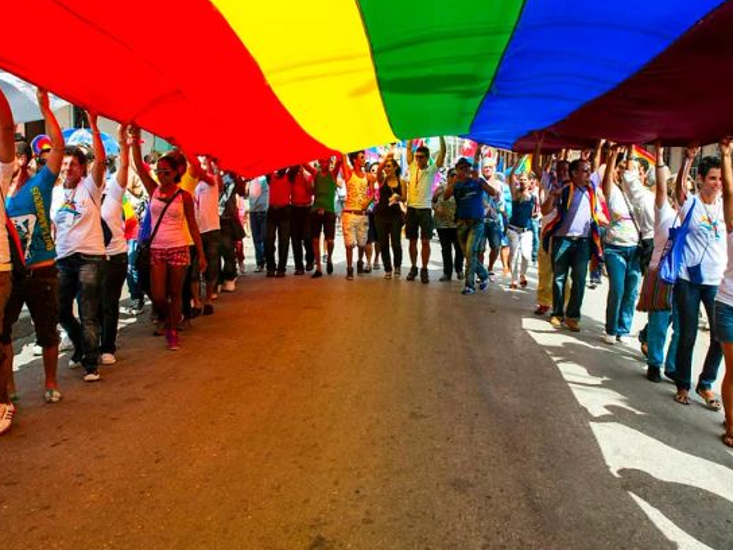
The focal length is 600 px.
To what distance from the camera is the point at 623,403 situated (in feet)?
16.2

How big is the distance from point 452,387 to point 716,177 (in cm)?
277

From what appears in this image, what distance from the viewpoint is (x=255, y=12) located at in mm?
3428

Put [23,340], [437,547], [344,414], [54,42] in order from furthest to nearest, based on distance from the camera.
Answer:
[23,340] → [344,414] → [54,42] → [437,547]

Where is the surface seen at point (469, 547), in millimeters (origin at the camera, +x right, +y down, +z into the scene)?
(495, 1305, 2902)

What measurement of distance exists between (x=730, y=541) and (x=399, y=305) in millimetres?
5854

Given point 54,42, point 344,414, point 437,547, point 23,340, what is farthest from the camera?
point 23,340

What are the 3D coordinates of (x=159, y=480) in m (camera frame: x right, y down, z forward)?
(-1.18, 1.17, 3.52)

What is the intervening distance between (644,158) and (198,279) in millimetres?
5886

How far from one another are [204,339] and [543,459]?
4165 millimetres

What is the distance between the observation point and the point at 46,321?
4.71 m

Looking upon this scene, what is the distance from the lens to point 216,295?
9.25m

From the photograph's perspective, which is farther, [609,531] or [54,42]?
[54,42]

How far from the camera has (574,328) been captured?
24.3 feet

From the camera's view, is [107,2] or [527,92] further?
[527,92]

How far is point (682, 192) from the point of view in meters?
4.98

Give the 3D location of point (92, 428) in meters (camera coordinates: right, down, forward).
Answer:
(-1.90, 1.06, 4.28)

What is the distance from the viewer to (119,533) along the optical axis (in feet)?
9.86

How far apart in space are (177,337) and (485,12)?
4546 millimetres

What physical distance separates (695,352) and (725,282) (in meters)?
2.62

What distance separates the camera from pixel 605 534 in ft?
9.93

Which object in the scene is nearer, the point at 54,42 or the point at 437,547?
the point at 437,547

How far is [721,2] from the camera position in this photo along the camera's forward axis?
2737 millimetres
